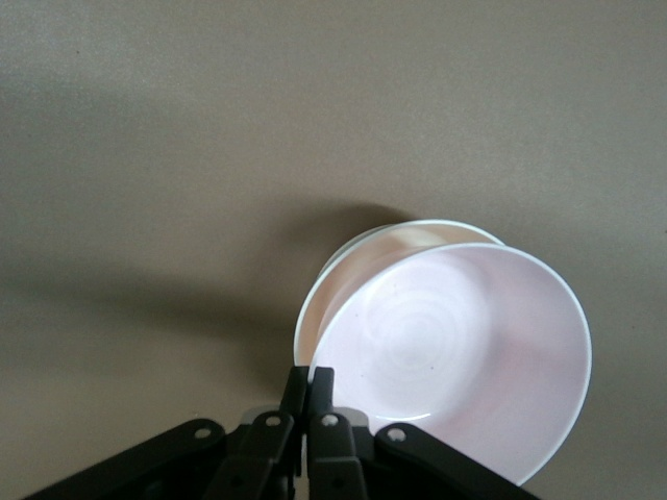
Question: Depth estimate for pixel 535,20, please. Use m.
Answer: Maybe 0.200 metres.

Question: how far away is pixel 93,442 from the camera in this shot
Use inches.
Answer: It's 8.7 inches away.

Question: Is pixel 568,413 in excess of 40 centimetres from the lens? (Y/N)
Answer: N

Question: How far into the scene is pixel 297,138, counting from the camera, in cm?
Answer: About 19.7 centimetres.

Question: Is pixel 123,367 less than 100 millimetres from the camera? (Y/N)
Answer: N

